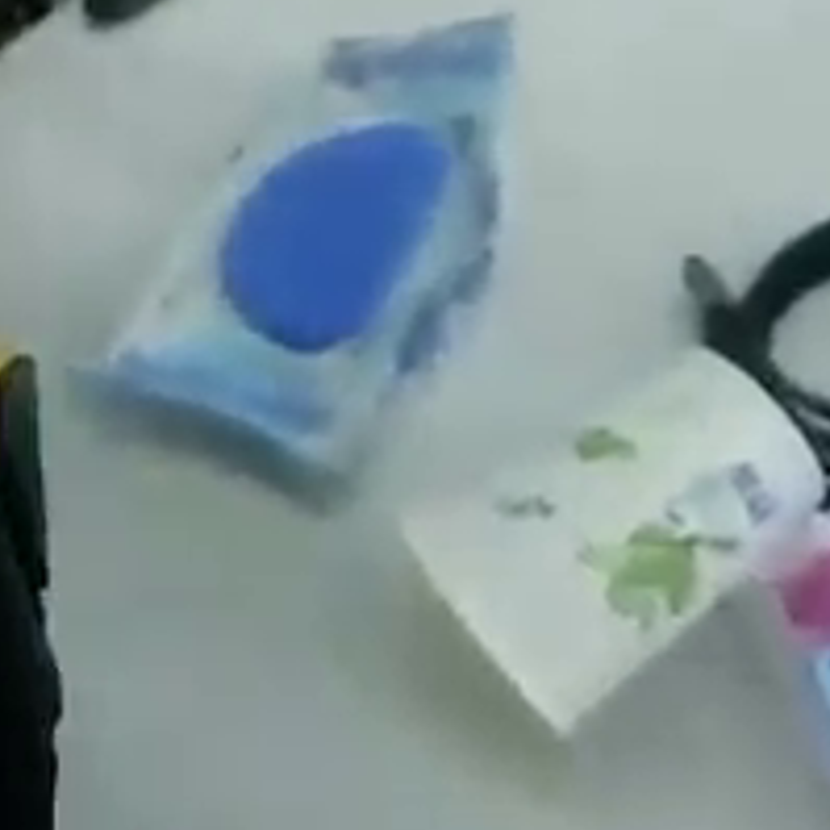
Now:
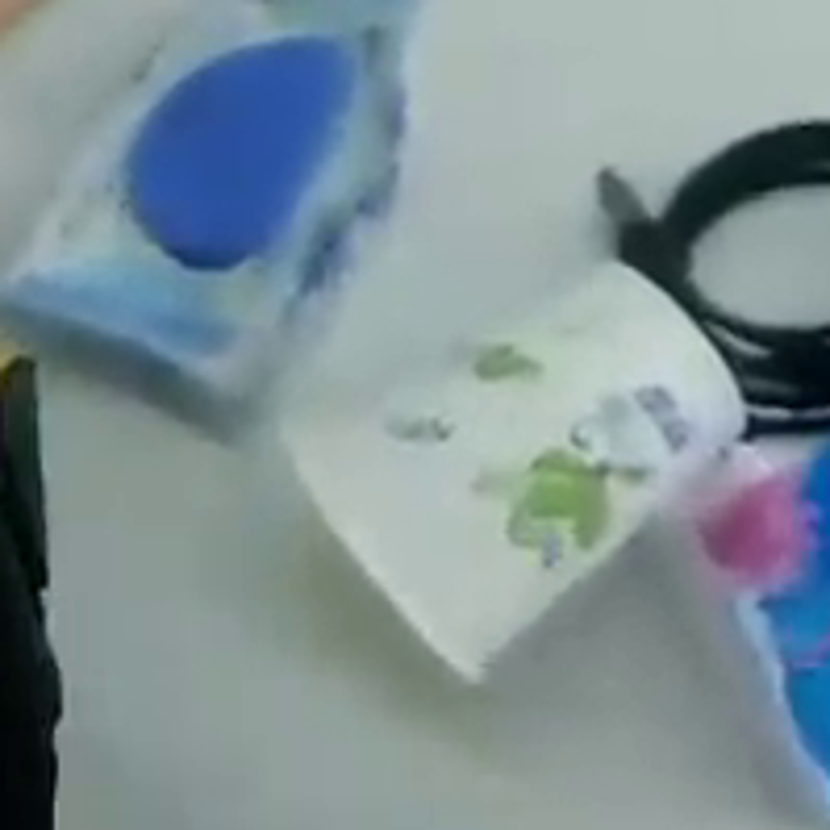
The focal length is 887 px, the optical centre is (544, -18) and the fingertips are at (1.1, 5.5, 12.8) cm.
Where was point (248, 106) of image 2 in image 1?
[340, 191]
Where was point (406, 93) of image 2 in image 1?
[499, 180]
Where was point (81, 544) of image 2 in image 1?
[182, 611]
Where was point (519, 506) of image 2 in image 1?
[617, 577]
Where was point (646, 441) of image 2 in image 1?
[733, 515]
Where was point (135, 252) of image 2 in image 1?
[234, 334]
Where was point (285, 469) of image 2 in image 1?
[393, 544]
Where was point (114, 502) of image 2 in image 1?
[217, 571]
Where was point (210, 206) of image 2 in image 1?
[305, 289]
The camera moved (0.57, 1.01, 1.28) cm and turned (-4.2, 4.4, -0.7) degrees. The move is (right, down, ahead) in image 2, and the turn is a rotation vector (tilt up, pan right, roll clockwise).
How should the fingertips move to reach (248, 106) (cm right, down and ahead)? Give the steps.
In image 1: (340, 191)
Lens distortion: too large to triangulate
Estimated depth ≈ 31.7 cm
Right of the camera ≈ -11.1 cm
Down from the camera ≈ 4.6 cm
From the fingertips = (right, down, depth) - fingertips = (-11.1, 4.6, 31.7) - (1.1, 5.5, 12.8) = (-12.2, -0.9, 18.9) cm
Between the fingers? no
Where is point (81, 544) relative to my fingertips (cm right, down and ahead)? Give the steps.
In image 1: (182, 611)
Lens distortion: too large to triangulate
Estimated depth ≈ 18.6 cm
Right of the camera ≈ -13.0 cm
Down from the camera ≈ 15.7 cm
From the fingertips = (right, down, depth) - fingertips = (-13.0, 15.7, 18.6) - (1.1, 5.5, 12.8) = (-14.1, 10.2, 5.8) cm
Between the fingers? no
